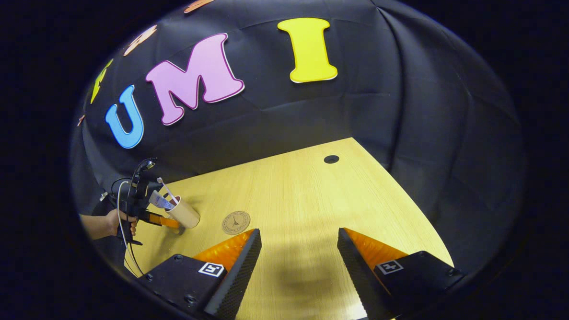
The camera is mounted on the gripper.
Tell me the distance from the viewpoint to the cup. (in cm) No need to be exact.
Answer: Depth: 36 centimetres.
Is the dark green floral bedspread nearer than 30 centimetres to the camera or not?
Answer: I can't spot any dark green floral bedspread.
What depth would a depth sensor at the camera report for the surface at (347, 246) (cm)? No need to be exact.
Answer: The camera is 10 centimetres from the surface at (347, 246).
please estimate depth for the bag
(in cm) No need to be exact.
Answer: I can't find the bag in this picture.
Quick one: depth of the surface at (261, 231) (cm)? No need to be exact.
Answer: Depth: 33 centimetres.
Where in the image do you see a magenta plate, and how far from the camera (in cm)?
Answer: There isn't a magenta plate in this view.
